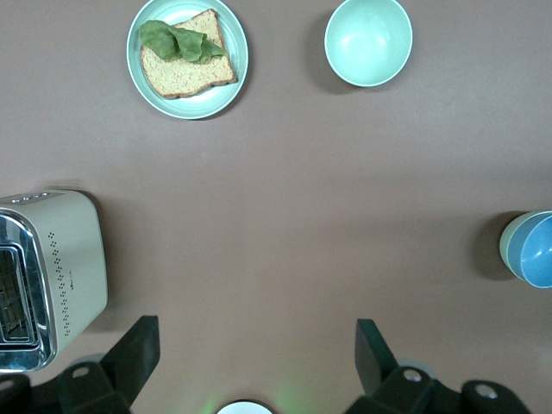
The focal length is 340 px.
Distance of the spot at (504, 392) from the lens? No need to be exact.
roughly 9 centimeters
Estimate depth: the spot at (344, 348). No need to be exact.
roughly 68 centimeters
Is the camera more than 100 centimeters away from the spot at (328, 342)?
no
